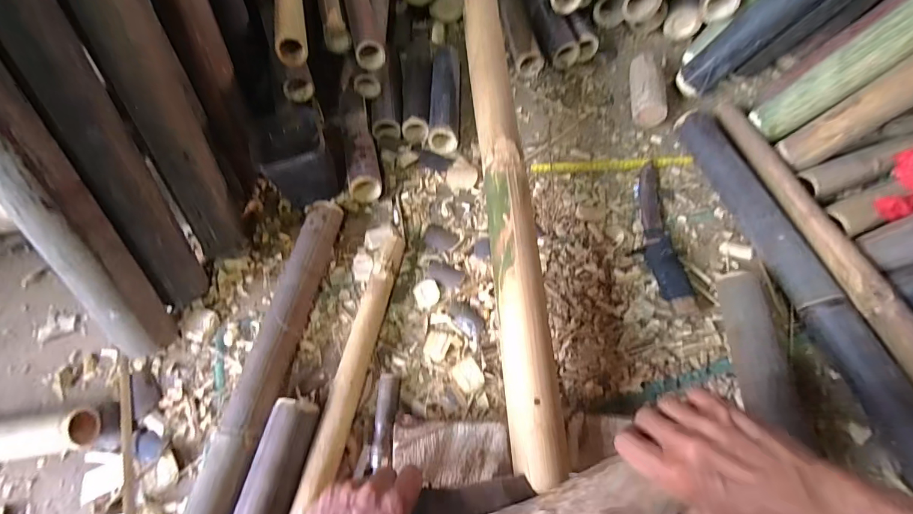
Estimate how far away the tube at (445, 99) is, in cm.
77.5
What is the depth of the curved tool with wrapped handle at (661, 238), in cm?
64.0
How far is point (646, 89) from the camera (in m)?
0.759
